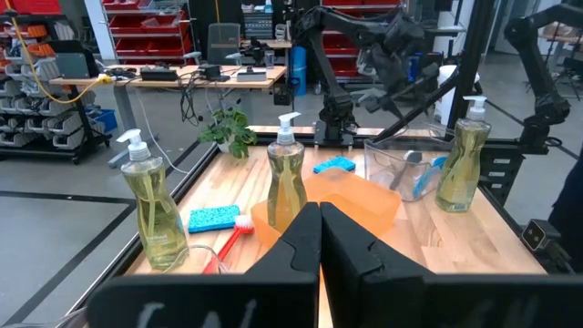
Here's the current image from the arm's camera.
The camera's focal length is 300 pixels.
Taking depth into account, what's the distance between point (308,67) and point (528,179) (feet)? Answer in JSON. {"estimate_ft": 10.6}
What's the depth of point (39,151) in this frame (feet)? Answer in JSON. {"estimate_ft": 8.8}
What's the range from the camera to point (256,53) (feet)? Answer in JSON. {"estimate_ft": 8.0}
